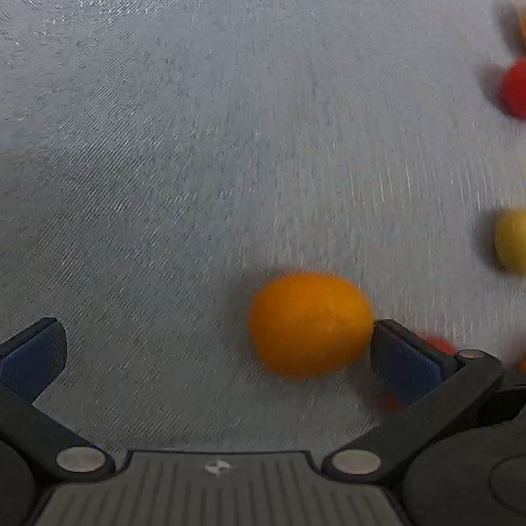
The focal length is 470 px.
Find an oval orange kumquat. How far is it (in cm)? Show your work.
Pixel: (308, 325)
Endpoints: (310, 271), (310, 378)
Span in pixels = 378 − 271 = 107 px
Physical span ≈ 3.3 cm
Depth = focal length × physical span ÷ span in pixels = 470 × 3.3 ÷ 107 = 14.5 cm
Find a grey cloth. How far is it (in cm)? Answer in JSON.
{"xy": [141, 167], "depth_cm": 16.6}
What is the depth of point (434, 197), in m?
0.167
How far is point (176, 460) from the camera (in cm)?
6.0
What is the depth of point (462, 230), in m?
0.163
